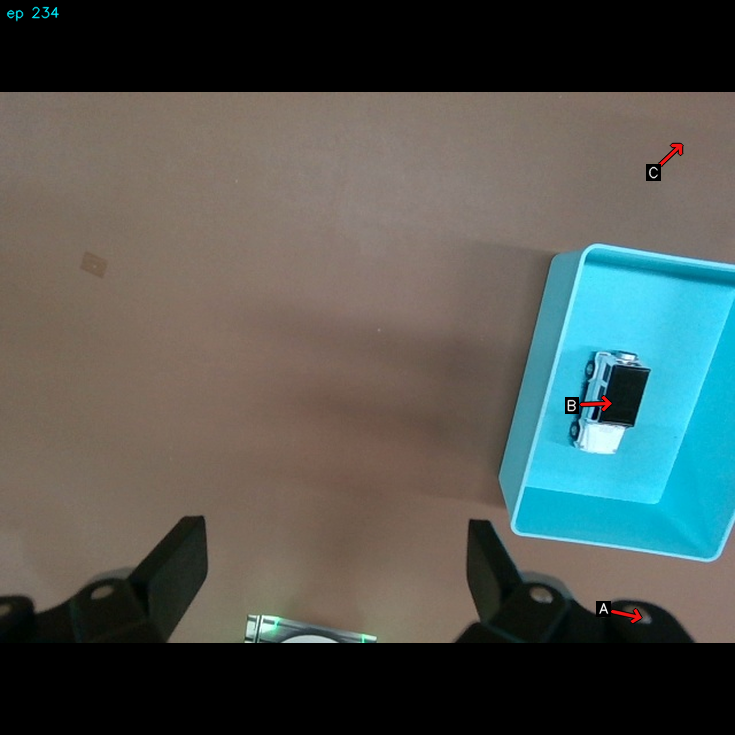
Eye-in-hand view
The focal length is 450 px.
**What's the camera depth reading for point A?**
3.7 inches.

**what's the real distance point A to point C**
approx 22.3 inches

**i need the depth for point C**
19.0 inches from the camera.

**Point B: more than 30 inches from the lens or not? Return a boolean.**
False

